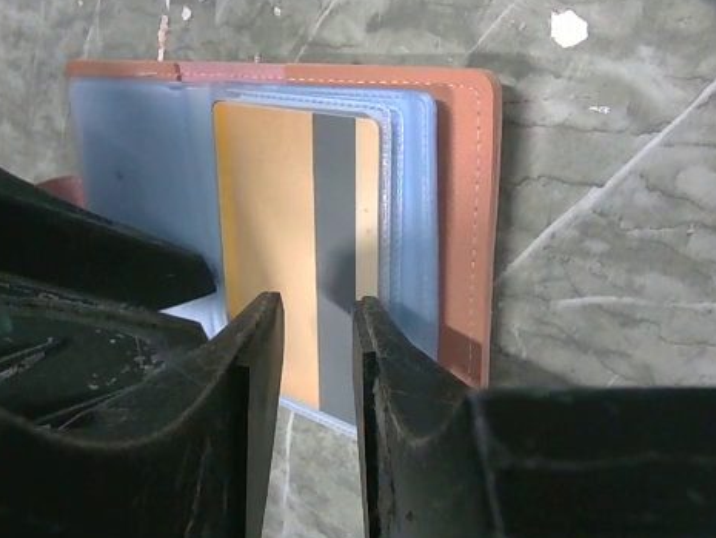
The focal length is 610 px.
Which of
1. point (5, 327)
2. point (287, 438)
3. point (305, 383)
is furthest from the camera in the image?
point (287, 438)

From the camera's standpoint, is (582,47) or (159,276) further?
(159,276)

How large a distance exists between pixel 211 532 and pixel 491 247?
3.27 inches

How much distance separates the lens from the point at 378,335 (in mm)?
114

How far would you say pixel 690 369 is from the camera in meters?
0.125

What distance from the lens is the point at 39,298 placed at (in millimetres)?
143

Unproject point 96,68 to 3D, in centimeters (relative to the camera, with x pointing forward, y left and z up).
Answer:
(19.5, 8.7, 6.7)

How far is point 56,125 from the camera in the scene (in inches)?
9.04

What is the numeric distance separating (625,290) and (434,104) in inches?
2.19

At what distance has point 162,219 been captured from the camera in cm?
19.3

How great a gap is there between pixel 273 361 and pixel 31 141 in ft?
0.555

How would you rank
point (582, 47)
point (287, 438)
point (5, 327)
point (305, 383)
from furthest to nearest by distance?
point (287, 438) > point (305, 383) > point (5, 327) > point (582, 47)

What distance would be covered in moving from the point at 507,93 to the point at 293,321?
8.4cm

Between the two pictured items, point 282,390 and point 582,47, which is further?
point 282,390

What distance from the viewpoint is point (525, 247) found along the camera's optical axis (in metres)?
0.137

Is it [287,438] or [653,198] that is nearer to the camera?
[653,198]

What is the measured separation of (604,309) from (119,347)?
0.379 ft

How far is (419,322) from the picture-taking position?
0.145 meters

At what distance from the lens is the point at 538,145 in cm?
12.8

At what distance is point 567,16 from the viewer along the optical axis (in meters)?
0.117

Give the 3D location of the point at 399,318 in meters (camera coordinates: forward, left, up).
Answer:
(0.148, -0.010, -0.012)

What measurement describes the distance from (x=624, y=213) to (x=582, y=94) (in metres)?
0.025

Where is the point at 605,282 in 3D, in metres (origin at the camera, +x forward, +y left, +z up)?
(0.129, -0.052, -0.003)
